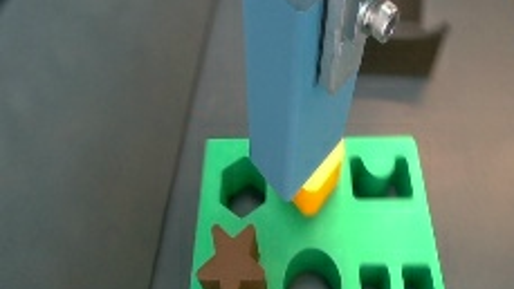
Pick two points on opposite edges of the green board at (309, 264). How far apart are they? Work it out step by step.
Physical size ~ 22.7 cm
Edge pixels: (194, 264), (438, 264)
Size in the image = 438 - 194 = 244 px
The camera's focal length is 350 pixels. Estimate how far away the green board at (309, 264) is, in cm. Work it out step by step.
Depth = focal length * physical size / size in the image = 350 * 22.7 / 244 = 32.6 cm
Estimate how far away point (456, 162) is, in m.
0.427
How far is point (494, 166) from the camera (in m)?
0.423
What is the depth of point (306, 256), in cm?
34.3
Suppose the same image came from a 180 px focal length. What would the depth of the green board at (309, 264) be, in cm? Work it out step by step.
Depth = focal length * physical size / size in the image = 180 * 22.7 / 244 = 16.7 cm
